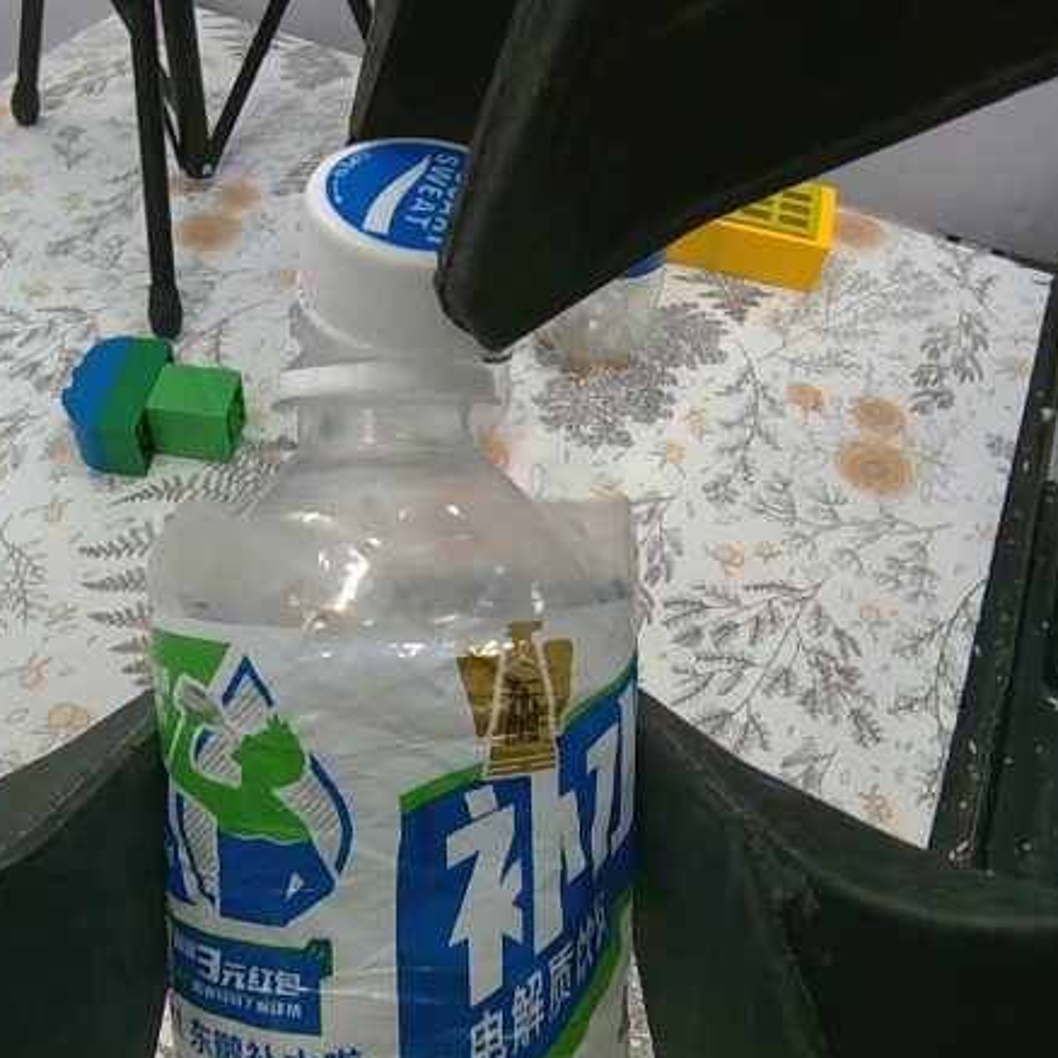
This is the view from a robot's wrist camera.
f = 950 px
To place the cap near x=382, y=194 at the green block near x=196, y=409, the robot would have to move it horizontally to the left in the image.
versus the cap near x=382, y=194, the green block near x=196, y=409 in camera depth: farther
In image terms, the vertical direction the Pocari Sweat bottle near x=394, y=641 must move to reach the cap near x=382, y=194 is up.
